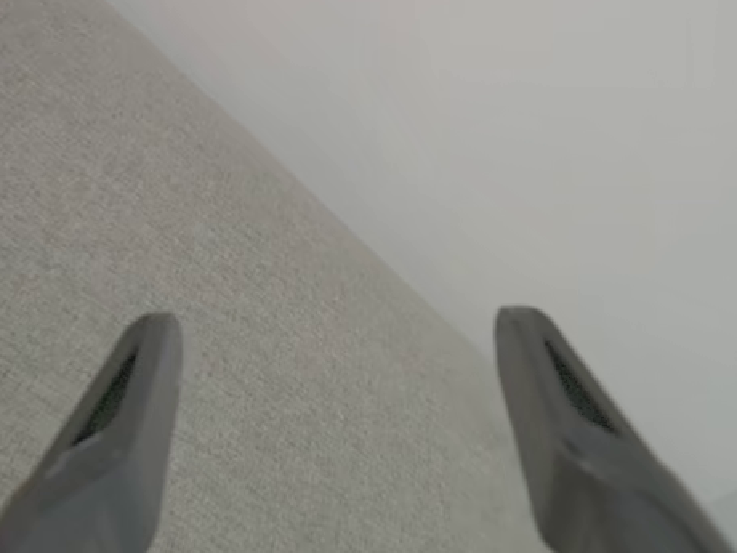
<question>Could you check which is nearer to the camera, the spot at (31, 140) or the spot at (396, 50)?</question>
<answer>The spot at (31, 140).</answer>
